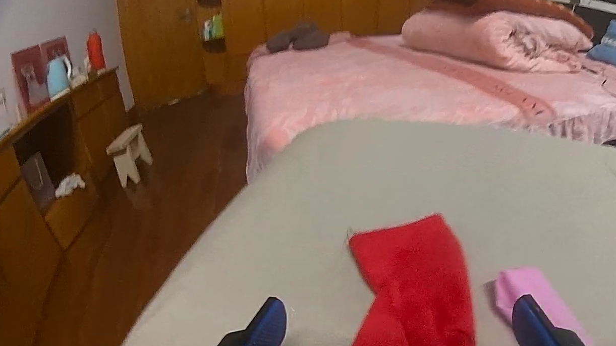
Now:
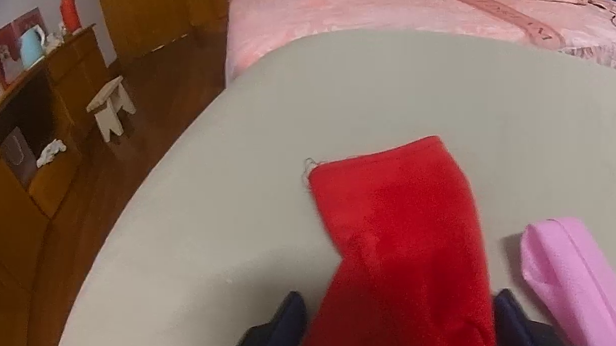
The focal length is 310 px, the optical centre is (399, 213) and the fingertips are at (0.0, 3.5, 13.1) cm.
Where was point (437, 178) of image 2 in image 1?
[439, 243]
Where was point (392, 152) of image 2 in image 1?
[407, 226]
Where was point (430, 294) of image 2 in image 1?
[434, 316]
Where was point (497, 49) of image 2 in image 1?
[488, 136]
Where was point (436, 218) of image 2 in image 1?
[438, 269]
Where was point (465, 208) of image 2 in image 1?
[458, 263]
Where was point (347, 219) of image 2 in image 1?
[378, 269]
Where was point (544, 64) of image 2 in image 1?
[528, 146]
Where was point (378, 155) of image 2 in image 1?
[398, 228]
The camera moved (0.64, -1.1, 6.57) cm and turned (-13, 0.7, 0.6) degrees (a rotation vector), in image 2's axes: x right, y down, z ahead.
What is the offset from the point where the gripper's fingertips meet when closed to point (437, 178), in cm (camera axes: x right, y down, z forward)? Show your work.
Match in image 1: (439, 243)
Lens distortion: small
Without the rotation = (439, 243) rotated by (13, -0.7, -0.6) degrees = (435, 172)
Parallax in y = 172 − 178 = -6 px, too small to triangulate
Estimated depth ≈ 15.1 cm
Right of the camera = (x − centre x) × depth ÷ focal length = (437 − 399) × 15.1 ÷ 310 = 1.9 cm
Down from the camera = (y − centre y) × depth ÷ focal length = (178 − 213) × 15.1 ÷ 310 = -1.7 cm
Offset = (right, down, depth) − fingertips = (1.9, -1.7, 15.1) − (0.0, 3.5, 13.1) = (1.9, -5.2, 2.0) cm
Between the fingers? no
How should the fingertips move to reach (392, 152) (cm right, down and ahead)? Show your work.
Match in image 1: (407, 226)
Lens distortion: small
Without the rotation = (407, 226) rotated by (13, -0.7, -0.6) degrees = (403, 155)
Parallax in x = 403 − 392 = 11 px
Pixels from centre = 403 − 399 = 4 px
Depth = (focal length × move right − pixels from centre × move ahead) ÷ parallax = (310 × 0.64 − 4 × 6.57) ÷ 11 = (198.4 − 26.28) ÷ 11 = 172.12 ÷ 11 = 15.6 cm
Right of the camera = (x − centre x) × depth ÷ focal length = (392 − 399) × 15.6 ÷ 310 = -0.4 cm
Down from the camera = (y − centre y) × depth ÷ focal length = (152 − 213) × 15.6 ÷ 310 = -3.1 cm
Offset = (right, down, depth) − fingertips = (-0.4, -3.1, 15.6) − (0.0, 3.5, 13.1) = (-0.4, -6.6, 2.5) cm
Between the fingers? no
